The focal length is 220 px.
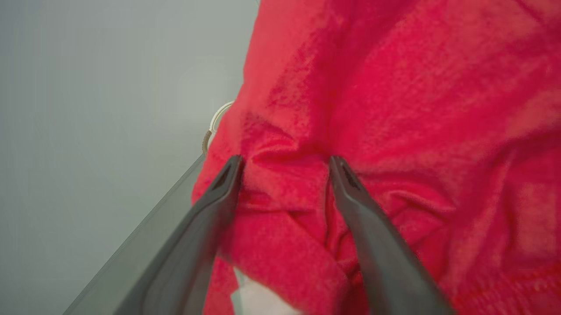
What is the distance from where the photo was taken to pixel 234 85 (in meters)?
0.606

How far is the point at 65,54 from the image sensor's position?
0.360m

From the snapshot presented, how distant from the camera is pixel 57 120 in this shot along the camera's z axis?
38.4cm

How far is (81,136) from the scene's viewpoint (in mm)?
418

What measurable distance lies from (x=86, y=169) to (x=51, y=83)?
175mm

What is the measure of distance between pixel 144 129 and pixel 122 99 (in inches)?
3.16

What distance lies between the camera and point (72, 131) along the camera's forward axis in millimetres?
405

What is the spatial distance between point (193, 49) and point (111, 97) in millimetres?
208

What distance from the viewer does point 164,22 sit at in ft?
1.457

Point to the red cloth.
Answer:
[394,110]

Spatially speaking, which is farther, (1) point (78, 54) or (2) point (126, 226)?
(2) point (126, 226)

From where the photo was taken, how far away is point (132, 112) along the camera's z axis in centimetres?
46.8

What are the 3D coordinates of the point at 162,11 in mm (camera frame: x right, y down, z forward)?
(-246, -293, 434)

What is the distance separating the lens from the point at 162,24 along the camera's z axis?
1.455ft

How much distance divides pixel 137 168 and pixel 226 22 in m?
0.425

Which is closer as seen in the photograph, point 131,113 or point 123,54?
point 123,54

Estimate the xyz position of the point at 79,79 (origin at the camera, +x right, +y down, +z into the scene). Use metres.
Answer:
(-0.380, -0.136, 0.386)

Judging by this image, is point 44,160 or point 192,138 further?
point 192,138
